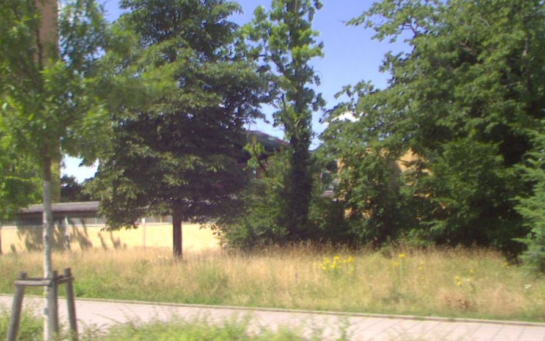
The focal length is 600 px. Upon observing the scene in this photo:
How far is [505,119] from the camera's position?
66.7 feet

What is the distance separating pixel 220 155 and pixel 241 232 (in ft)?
27.8

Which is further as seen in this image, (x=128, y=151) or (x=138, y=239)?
(x=138, y=239)

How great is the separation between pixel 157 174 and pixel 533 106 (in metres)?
12.1

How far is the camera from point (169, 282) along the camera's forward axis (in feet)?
44.7

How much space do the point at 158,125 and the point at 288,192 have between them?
5.65m

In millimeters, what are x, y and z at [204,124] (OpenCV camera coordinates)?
(-2115, -1343, 18761)

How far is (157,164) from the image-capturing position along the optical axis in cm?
1824

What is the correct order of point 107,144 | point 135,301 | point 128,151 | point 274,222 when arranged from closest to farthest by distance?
point 107,144
point 135,301
point 128,151
point 274,222

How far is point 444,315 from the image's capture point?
10140 millimetres

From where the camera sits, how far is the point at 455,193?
1811 centimetres

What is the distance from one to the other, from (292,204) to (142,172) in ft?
23.4

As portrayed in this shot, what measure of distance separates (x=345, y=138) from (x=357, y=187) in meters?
1.83

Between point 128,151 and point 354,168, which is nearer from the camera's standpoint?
point 128,151

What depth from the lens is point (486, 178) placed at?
1949 cm

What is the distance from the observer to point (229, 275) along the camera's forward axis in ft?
48.3

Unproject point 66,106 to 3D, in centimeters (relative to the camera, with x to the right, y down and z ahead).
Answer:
(-230, -70, 663)

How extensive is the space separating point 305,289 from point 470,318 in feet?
11.7

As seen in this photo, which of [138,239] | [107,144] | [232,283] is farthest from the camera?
[138,239]

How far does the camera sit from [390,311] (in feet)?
34.9

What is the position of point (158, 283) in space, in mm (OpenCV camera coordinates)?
(-2737, 2587, 14043)

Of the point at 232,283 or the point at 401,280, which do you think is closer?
the point at 401,280

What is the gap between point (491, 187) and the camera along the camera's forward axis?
1930cm
